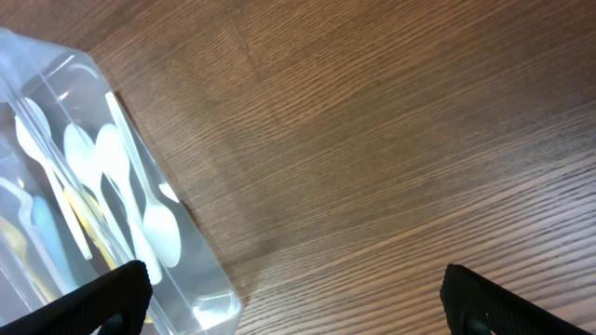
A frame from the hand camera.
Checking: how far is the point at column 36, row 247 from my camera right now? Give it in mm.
324
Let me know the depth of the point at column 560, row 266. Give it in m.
0.233
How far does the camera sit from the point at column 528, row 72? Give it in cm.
21.2
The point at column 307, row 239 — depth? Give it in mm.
267
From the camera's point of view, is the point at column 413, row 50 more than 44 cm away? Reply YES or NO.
NO.
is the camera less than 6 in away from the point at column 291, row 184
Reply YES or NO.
NO.
